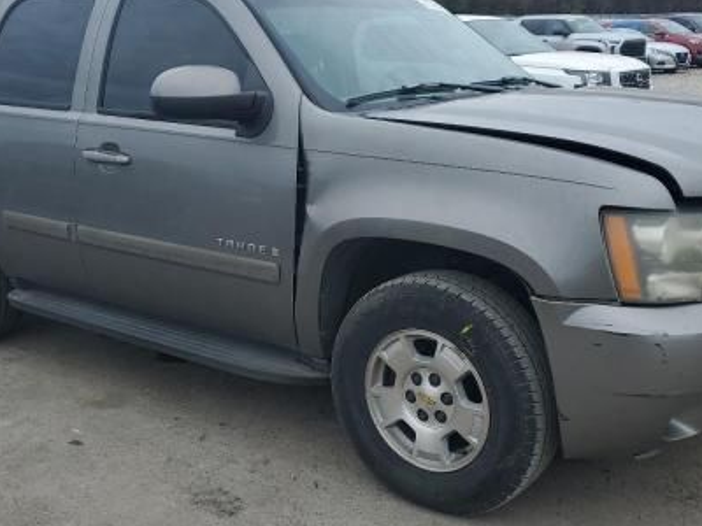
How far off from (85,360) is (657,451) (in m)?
3.06

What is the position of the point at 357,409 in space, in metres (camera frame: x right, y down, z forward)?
(0.02, 0.52, 3.53)

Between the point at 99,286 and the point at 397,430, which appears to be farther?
the point at 99,286

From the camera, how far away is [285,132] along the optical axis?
3.63 meters

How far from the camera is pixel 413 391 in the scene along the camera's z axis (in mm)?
3424

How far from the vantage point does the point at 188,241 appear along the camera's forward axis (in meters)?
3.94

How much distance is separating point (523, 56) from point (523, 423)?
10.7 m

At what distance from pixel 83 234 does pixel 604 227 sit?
238cm

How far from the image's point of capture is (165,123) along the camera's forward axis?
402cm

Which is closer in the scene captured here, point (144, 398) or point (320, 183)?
point (320, 183)

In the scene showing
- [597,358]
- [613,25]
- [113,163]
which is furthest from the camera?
[613,25]

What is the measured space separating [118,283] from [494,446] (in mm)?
1926

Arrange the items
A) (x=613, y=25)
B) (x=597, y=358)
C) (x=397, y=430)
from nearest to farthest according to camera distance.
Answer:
(x=597, y=358), (x=397, y=430), (x=613, y=25)

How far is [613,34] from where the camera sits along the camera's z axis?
24427 millimetres

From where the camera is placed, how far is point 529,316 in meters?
3.19

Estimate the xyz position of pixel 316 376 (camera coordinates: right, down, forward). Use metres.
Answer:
(-0.13, 0.42, 3.74)

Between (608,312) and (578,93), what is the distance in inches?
52.5

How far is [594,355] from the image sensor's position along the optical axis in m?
2.94

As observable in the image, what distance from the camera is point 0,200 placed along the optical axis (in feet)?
15.6

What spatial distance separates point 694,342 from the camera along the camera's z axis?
2.86m

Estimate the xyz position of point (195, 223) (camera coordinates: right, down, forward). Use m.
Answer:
(-0.60, -0.15, 3.91)

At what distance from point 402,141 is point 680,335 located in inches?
43.2

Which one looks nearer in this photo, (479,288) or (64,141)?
(479,288)
